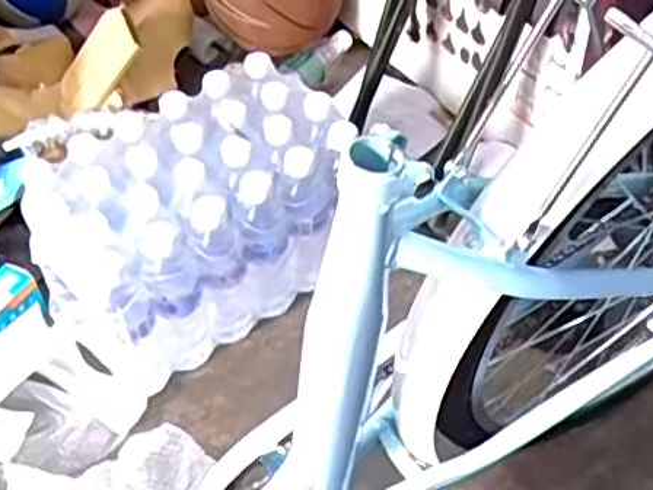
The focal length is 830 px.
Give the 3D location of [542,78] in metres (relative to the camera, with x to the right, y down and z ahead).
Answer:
(0.284, -0.219, 1.085)

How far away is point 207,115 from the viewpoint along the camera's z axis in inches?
39.67

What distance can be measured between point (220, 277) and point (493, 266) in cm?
50.0

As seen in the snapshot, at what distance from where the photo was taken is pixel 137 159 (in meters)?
0.95

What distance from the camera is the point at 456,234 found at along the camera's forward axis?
53.3 centimetres

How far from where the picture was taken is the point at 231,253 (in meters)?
0.94

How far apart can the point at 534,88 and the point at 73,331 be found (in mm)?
672

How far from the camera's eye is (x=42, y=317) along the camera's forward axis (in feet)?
3.32

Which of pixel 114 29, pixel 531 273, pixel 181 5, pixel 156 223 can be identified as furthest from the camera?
pixel 181 5

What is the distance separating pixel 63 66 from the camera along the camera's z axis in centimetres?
129.9

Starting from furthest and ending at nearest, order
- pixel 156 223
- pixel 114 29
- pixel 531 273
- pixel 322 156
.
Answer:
pixel 114 29, pixel 322 156, pixel 156 223, pixel 531 273

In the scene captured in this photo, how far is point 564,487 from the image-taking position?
0.89 meters

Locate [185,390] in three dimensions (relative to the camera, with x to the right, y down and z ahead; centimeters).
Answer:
(-16.5, 17.0, 97.3)

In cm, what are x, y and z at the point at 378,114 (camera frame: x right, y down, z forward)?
(8.3, -21.0, 133.3)

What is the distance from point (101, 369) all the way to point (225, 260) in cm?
20.8

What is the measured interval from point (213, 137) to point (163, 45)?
340 mm

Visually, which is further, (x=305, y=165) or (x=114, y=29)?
(x=114, y=29)

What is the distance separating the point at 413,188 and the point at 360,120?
0.87m

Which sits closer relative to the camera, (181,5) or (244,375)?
(244,375)

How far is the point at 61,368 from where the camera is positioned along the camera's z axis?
0.97m

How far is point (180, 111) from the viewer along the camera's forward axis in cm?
101.5

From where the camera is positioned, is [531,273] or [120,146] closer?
[531,273]

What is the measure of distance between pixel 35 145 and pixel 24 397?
1.356ft
